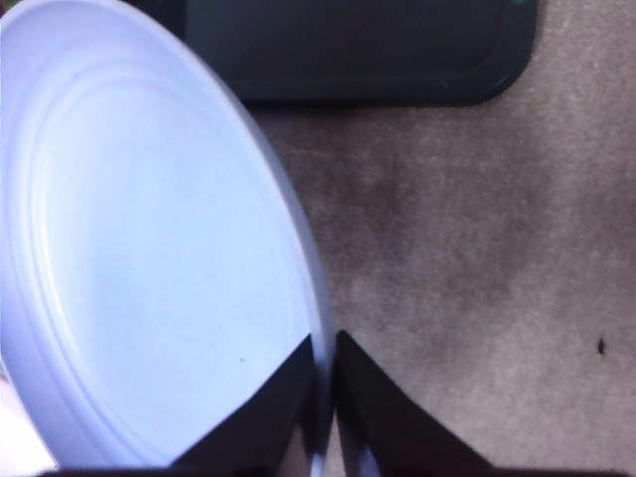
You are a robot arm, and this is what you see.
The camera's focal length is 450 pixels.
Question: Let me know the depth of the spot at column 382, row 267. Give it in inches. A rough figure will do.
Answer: Approximately 8 in.

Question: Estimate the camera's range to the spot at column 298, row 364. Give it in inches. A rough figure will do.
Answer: About 4 in from the camera.

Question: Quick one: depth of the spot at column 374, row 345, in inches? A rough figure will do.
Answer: That's 8 in.

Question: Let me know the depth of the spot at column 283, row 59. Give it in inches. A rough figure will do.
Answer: Roughly 9 in.

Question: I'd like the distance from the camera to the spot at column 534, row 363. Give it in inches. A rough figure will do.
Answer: Depth: 7 in.

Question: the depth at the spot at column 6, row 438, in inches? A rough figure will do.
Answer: Roughly 14 in.

